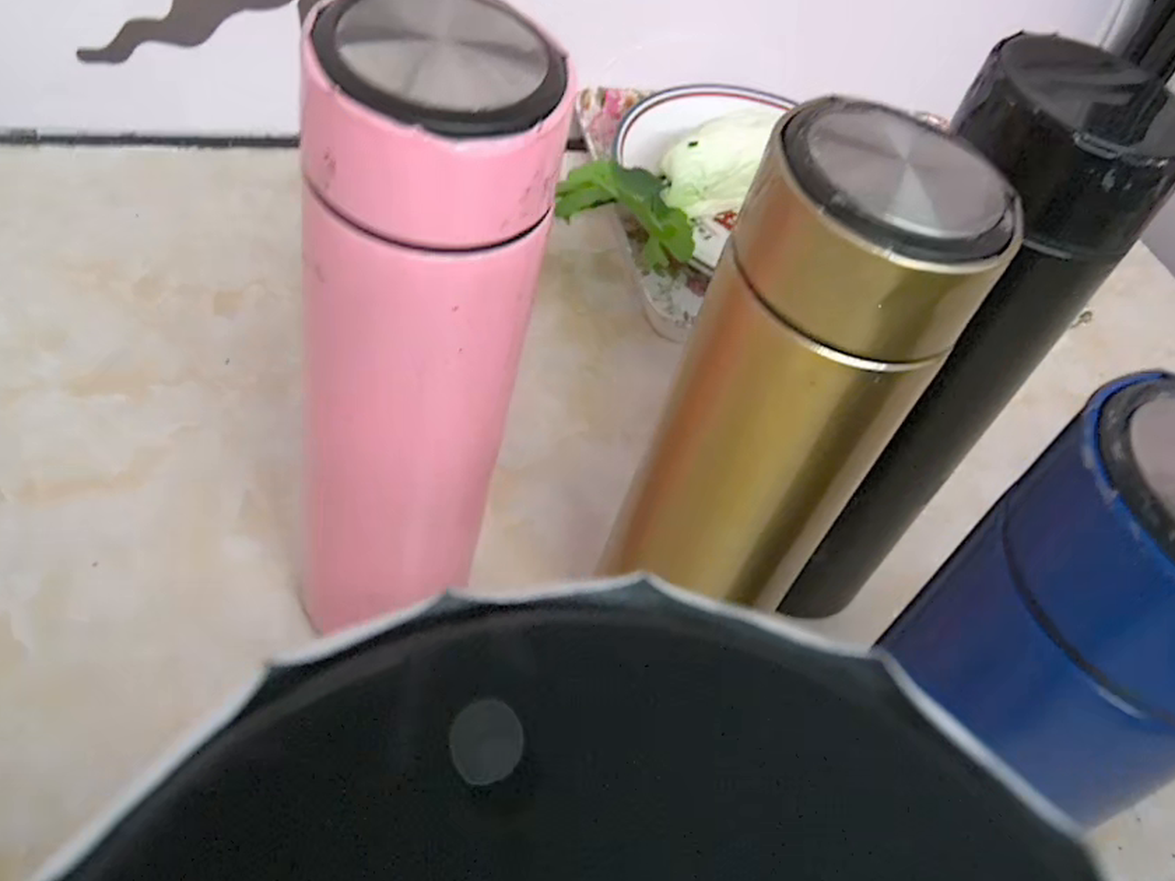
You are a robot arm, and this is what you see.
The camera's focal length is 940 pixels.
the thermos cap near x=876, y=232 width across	58 mm
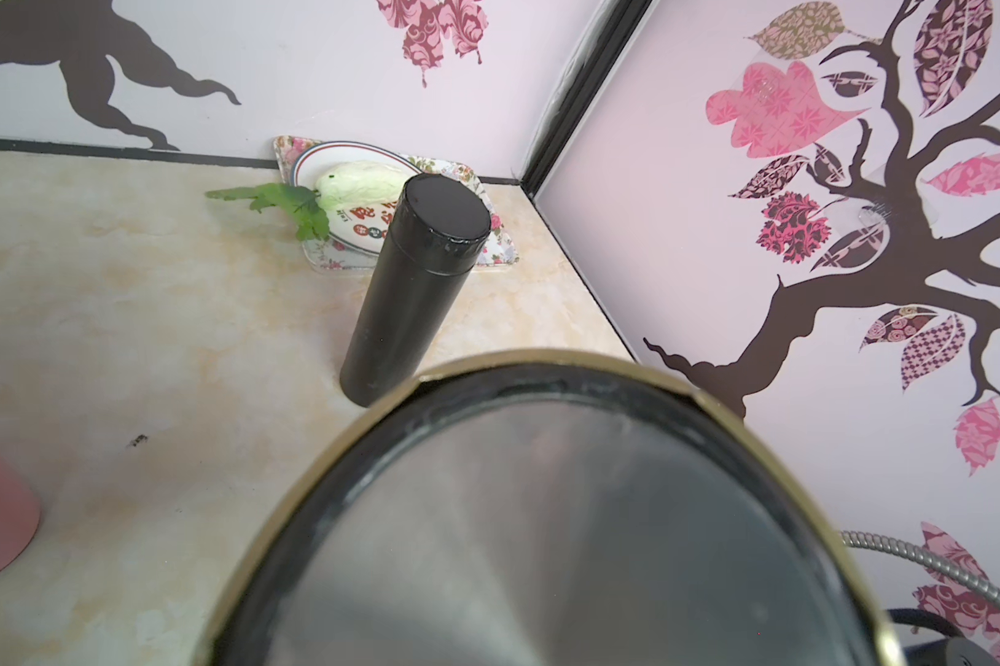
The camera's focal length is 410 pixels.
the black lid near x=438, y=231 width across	59 mm
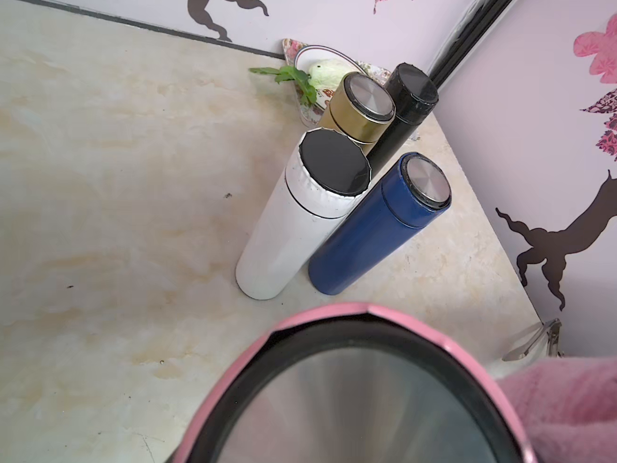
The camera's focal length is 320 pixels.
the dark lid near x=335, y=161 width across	60 mm
